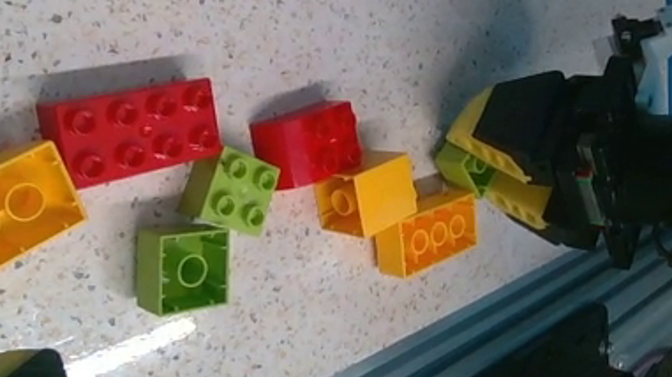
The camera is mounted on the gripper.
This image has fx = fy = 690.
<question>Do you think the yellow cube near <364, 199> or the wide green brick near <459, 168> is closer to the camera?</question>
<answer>The yellow cube</answer>
